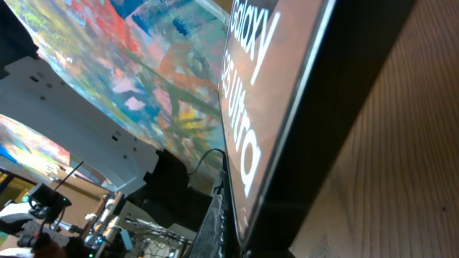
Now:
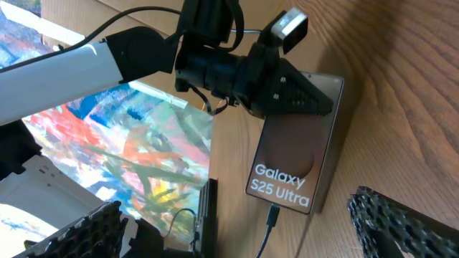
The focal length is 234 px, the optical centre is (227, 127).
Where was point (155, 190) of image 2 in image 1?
[182, 114]
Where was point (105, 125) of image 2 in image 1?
[146, 32]
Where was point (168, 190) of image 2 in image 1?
[195, 119]
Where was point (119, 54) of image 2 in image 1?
moved
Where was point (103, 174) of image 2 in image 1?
[135, 85]
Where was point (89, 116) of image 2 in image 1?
[131, 16]
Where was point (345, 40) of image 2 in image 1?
out of view
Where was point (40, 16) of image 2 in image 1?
out of view
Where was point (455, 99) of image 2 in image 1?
out of view
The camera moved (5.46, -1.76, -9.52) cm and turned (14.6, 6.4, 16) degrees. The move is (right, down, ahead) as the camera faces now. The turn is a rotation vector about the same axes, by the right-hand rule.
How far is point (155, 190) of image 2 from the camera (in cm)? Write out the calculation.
In image 1: (182, 114)
Lens distortion: small
Corrected for the turn = (182, 114) rotated by (-14.6, -6.4, -16) degrees = (159, 192)
Disparity in x = 159 - 155 = 4 px, too small to triangulate
Depth: about 125.4 cm
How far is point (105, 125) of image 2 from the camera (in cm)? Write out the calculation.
In image 1: (146, 32)
Lens distortion: small
Corrected for the turn = (146, 32) rotated by (-14.6, -6.4, -16) degrees = (106, 121)
Disparity in y = 121 - 125 = -4 px, too small to triangulate
Depth: about 97.2 cm
